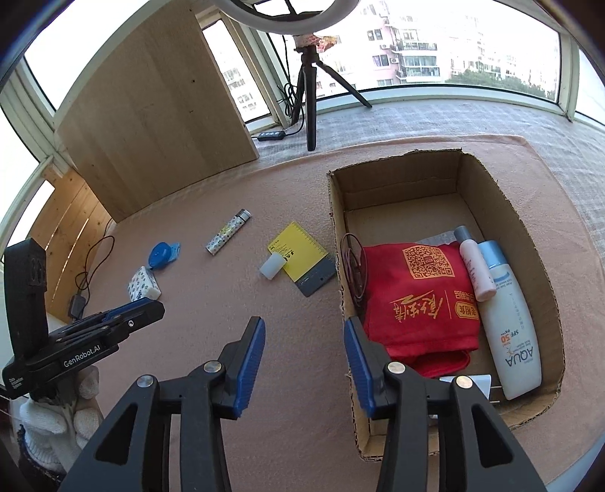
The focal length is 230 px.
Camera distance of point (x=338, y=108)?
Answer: 17.1 inches
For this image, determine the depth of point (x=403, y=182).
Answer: 9.4 inches
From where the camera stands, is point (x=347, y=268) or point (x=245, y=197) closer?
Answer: point (x=347, y=268)
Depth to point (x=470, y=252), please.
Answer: 6.3 inches
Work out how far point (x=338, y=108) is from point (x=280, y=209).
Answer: 12.3 inches
